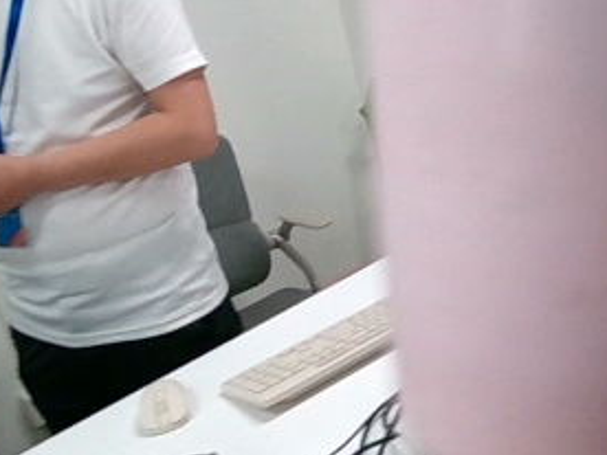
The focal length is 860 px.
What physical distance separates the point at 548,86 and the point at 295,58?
255.7 cm

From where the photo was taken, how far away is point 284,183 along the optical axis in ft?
8.657

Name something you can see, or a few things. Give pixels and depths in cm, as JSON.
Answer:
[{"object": "cup", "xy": [581, 209], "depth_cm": 11.8}]

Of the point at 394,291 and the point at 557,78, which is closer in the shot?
the point at 557,78

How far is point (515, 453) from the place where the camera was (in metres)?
0.135

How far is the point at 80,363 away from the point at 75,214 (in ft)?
0.792

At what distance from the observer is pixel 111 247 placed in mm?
1274

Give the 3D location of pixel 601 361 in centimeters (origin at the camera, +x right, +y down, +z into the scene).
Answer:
(4.6, 2.1, 12.6)

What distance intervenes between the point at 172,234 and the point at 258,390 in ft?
1.000

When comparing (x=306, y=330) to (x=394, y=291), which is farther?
(x=306, y=330)

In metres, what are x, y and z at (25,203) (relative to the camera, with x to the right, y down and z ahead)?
(-0.374, -0.034, 1.261)

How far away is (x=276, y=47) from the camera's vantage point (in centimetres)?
257.9

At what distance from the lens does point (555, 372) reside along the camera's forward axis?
0.129 metres

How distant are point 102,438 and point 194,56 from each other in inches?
20.59

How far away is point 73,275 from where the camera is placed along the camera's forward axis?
129.0 cm

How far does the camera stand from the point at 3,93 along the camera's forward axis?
124.3cm

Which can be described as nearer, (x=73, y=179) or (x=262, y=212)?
(x=73, y=179)

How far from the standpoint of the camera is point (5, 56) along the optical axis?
4.035 feet
